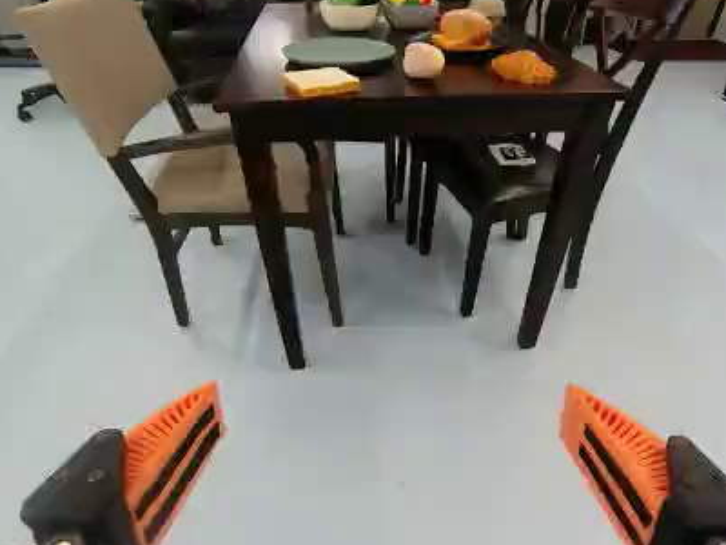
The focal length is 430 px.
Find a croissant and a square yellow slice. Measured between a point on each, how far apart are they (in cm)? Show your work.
Croissant: at (525, 69), depth ≈ 82.5 cm
Square yellow slice: at (323, 82), depth ≈ 76.7 cm
Difference across the image ≈ 38.1 cm
Depth difference = 82.5 − 76.7 = 5.8 cm
Straight-line distance = √(difference across the image² + depth difference²) = √(38.1² + 5.8²) = 38.5 cm
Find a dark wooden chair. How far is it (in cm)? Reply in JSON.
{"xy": [521, 188], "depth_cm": 116.1}
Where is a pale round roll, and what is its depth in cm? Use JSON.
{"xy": [425, 60], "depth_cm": 81.2}
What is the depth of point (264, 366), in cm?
122.9
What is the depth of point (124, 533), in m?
0.114
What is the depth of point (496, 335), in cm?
134.6
